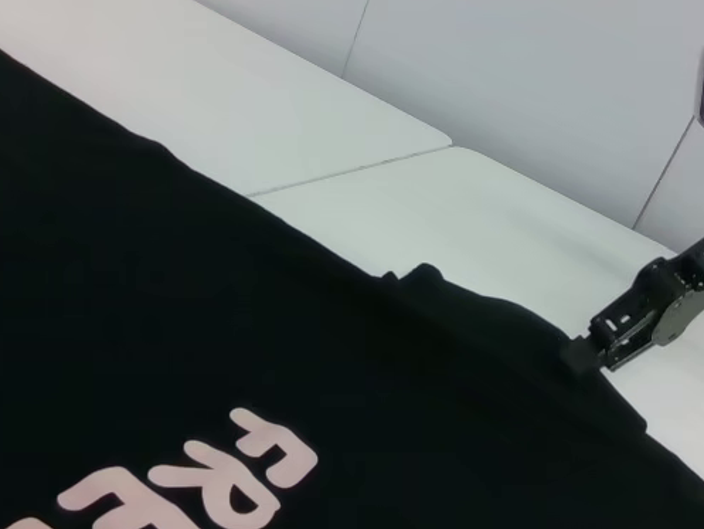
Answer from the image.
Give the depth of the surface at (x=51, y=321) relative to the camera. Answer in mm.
It's about 398 millimeters away.
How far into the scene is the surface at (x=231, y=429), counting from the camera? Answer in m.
Roughly 0.374 meters.
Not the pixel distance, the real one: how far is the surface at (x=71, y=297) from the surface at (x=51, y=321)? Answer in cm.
Around 2.2 centimeters, point to point.
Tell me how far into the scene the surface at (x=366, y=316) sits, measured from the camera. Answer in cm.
Maybe 49.2 centimeters.
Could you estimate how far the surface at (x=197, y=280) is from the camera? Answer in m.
Depth: 0.470 meters.
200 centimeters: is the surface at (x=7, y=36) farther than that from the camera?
no
